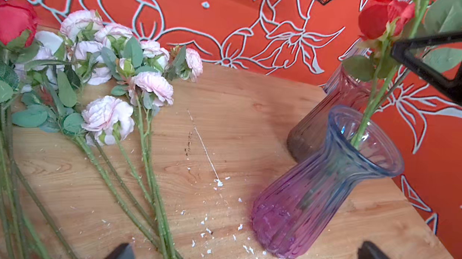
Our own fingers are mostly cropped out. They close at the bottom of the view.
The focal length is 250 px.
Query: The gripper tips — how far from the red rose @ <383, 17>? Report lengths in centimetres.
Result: 35.1 centimetres
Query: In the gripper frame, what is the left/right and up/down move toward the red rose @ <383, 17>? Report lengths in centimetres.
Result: right: 18.9 centimetres and up: 4.6 centimetres
